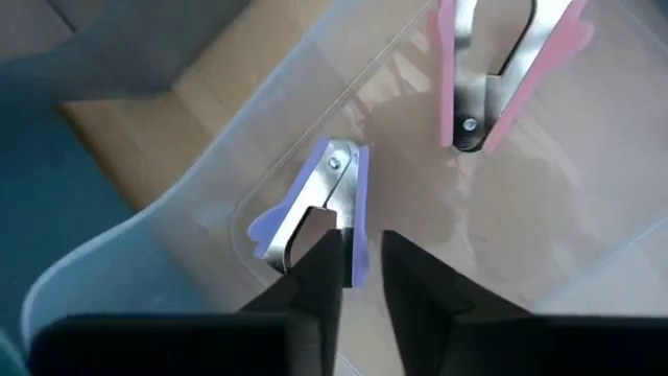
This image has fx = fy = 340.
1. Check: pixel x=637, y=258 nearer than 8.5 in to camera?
yep
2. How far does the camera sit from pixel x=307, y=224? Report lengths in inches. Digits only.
5.0
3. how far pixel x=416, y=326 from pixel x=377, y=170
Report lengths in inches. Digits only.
3.0
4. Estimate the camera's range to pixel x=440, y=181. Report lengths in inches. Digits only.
5.4
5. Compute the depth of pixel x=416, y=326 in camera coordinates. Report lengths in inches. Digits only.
3.0
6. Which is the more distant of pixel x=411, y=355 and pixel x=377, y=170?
pixel x=377, y=170
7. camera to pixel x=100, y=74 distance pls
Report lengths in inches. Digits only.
6.2
